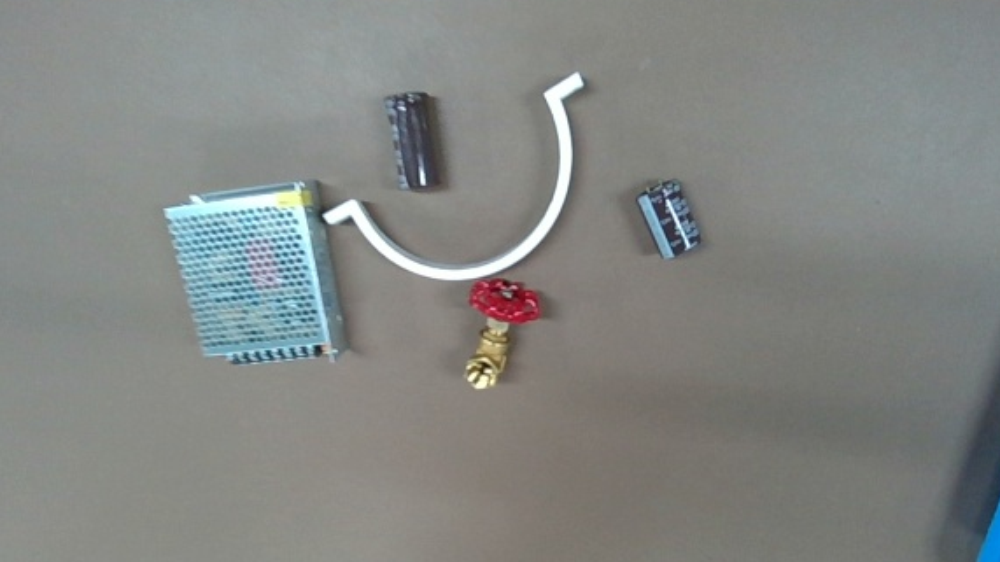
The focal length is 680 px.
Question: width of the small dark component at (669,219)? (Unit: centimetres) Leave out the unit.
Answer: 3.1

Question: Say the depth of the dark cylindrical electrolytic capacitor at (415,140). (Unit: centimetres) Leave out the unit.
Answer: 45.5

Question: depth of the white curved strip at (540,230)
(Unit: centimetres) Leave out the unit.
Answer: 46.9

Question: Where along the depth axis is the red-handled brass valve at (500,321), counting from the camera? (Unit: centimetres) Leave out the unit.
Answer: 48.4

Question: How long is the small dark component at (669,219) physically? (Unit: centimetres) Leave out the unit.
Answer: 4.8

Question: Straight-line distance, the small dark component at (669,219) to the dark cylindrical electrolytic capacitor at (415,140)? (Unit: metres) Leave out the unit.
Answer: 0.178

